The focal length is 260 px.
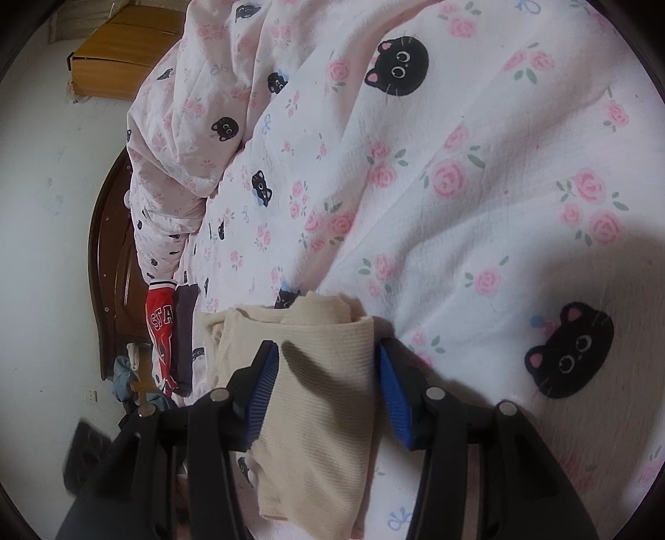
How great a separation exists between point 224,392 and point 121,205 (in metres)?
1.77

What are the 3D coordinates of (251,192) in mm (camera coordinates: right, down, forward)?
(-73, -85, 232)

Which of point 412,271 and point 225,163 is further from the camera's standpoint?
point 225,163

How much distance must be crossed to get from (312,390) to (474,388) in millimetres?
75

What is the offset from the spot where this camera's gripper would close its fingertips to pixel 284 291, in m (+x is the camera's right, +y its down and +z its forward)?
(-0.026, -0.030, 0.024)

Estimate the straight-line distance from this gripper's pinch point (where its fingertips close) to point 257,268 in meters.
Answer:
0.13

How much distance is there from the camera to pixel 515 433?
0.171 ft

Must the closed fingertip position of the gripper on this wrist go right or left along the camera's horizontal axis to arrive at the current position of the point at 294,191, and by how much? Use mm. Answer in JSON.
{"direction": "left", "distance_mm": 24}

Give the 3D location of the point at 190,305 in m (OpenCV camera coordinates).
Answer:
(-0.277, 0.050, 0.472)

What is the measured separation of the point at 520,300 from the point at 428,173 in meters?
0.05

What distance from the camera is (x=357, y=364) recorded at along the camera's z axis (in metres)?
0.11

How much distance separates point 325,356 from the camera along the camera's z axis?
11.5cm

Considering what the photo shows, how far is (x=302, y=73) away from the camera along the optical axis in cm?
13.4

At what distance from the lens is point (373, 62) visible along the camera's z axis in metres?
0.08

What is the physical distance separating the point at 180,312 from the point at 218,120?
15.04 inches

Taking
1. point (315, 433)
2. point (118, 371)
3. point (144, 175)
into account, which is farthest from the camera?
point (118, 371)

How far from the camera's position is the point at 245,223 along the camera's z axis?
10.01 inches

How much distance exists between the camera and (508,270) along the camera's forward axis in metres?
0.07

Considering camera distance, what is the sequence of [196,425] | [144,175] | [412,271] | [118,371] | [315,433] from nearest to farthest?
[196,425]
[412,271]
[315,433]
[144,175]
[118,371]

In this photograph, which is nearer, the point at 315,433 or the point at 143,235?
the point at 315,433

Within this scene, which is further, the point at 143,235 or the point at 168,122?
the point at 143,235

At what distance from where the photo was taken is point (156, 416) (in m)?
0.06

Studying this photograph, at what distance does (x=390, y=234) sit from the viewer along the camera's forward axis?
97 millimetres

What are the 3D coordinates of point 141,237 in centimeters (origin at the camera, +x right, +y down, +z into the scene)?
(-63.1, -14.5, 70.3)

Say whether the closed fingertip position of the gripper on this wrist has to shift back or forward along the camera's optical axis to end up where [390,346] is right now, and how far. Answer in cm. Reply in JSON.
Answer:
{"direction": "back", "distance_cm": 2.4}

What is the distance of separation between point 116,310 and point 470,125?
174.5cm

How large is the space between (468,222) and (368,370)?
0.07 m
